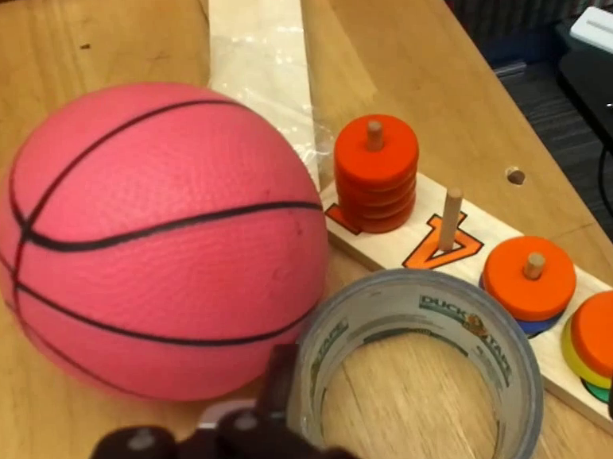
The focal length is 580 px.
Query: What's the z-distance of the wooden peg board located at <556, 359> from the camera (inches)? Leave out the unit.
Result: 9.6
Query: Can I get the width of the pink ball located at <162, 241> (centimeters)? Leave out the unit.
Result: 10.7
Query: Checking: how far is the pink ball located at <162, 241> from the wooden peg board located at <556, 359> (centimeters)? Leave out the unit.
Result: 16.5
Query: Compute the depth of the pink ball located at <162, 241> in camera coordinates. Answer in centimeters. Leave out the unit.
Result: 16.6
